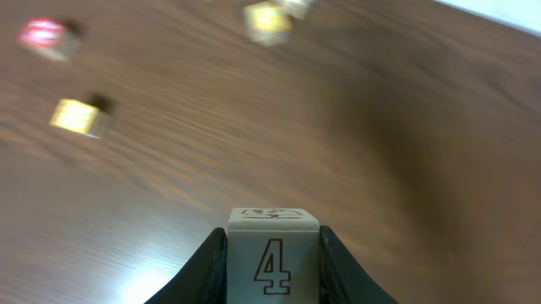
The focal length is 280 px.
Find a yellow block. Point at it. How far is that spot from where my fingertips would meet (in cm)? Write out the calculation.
Where the fingertips would meet: pixel (267, 251), depth ≈ 9.5 cm
Yellow block: pixel (73, 116), depth ≈ 28.8 cm
Ahead = object depth - fingertip depth = 28.8 - 9.5 = 19.3 cm
Right of the fingertips ≈ -20.5 cm
Down from the fingertips ≈ -7.1 cm
Straight-line distance = √(ahead² + right² + down²) = √(19.3² + (-20.5)² + (-7.1)²) = 29.0 cm
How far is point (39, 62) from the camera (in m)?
0.324
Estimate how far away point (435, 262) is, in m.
0.325
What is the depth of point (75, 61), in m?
0.327
